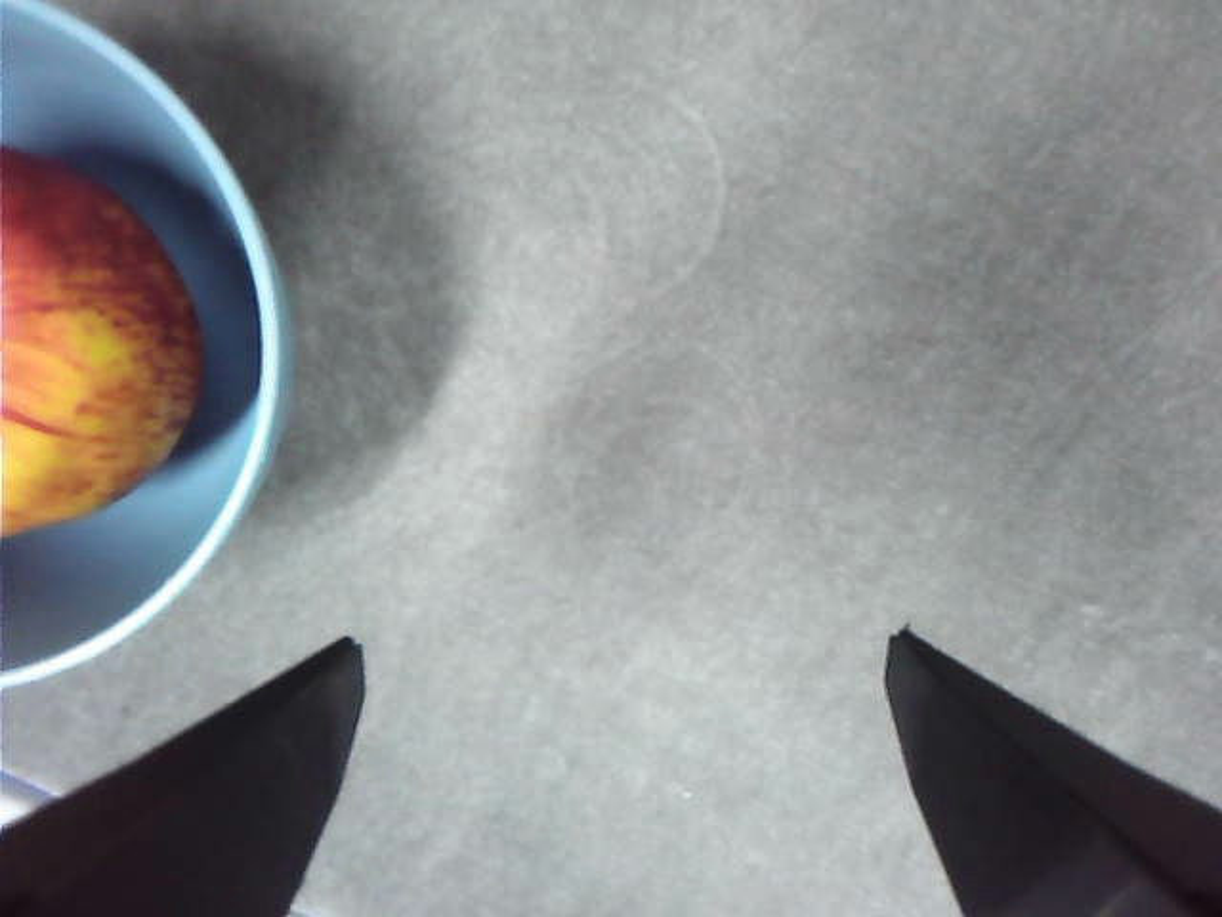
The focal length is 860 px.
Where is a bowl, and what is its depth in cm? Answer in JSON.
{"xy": [224, 289], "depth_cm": 19.4}
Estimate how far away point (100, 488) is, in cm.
15.8
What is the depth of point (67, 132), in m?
0.176
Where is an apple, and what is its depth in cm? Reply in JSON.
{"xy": [77, 344], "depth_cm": 14.1}
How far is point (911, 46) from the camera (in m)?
0.208
